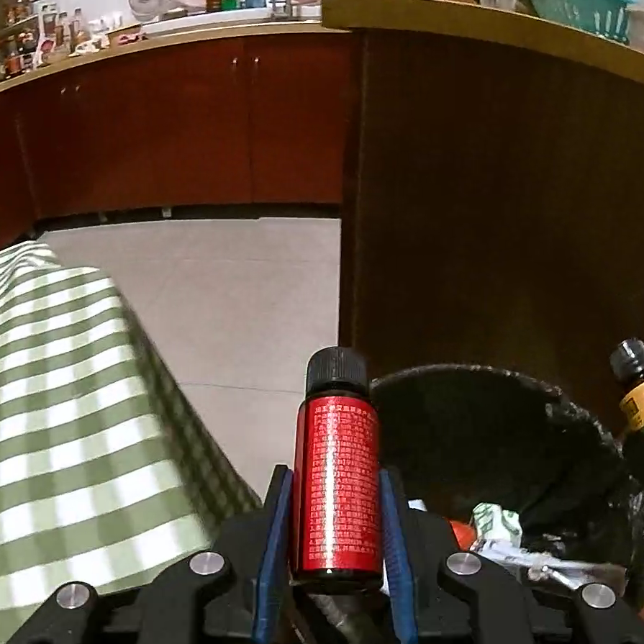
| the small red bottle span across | 2.2 centimeters |
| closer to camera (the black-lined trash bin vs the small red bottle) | The small red bottle |
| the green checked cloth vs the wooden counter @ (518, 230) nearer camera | The green checked cloth |
